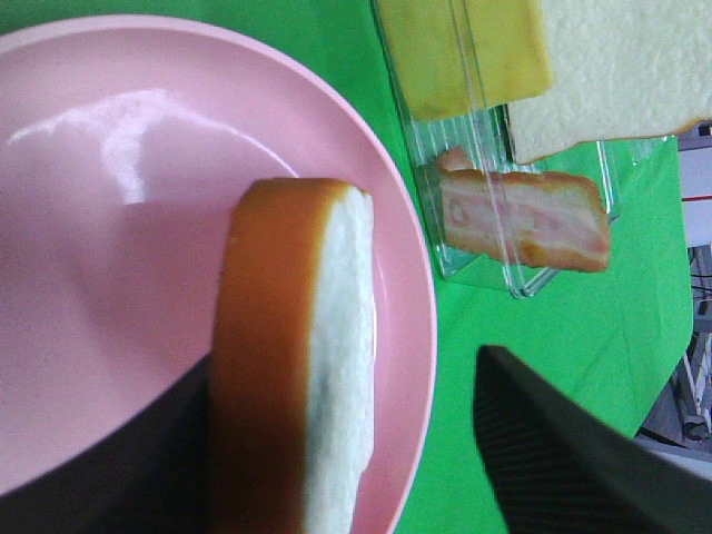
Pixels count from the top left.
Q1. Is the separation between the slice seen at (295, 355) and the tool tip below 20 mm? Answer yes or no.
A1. no

